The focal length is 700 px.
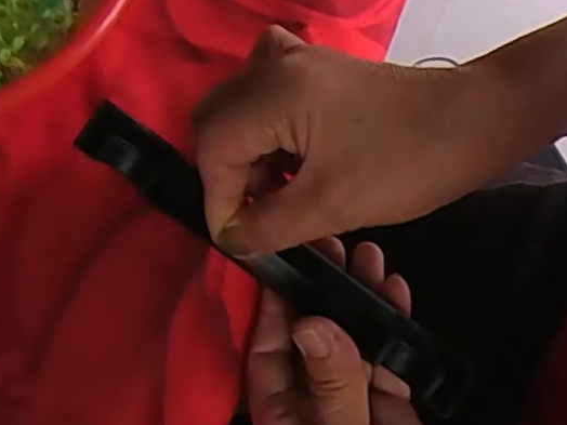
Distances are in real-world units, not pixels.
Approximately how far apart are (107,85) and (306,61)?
14.7cm

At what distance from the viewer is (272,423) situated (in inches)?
11.75

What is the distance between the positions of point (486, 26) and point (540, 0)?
0.112 m

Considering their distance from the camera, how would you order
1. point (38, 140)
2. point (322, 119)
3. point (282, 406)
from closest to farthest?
1. point (322, 119)
2. point (282, 406)
3. point (38, 140)

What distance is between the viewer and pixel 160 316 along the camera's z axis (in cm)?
31.0

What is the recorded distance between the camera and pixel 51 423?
286 millimetres

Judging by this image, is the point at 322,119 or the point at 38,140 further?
the point at 38,140

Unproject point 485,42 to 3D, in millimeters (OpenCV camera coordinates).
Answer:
(323, -272, 1121)

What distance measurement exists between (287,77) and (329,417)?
132 millimetres

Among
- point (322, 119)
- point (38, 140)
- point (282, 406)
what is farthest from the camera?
point (38, 140)

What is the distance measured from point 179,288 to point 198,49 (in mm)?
139

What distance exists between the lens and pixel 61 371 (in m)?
0.297

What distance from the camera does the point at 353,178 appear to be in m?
0.253

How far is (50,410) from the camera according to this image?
0.289 meters

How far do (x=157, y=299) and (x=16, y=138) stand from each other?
0.115 meters

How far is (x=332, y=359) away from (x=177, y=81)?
17.1cm

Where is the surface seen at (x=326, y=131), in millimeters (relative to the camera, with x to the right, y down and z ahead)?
(15, -29, 250)

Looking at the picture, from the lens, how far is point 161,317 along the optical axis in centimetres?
30.9

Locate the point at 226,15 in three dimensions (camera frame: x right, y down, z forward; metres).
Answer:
(-0.031, -0.109, 0.395)

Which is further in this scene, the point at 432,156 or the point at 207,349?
the point at 207,349

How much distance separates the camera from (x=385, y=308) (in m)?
0.311

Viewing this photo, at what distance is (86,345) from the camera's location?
302 millimetres
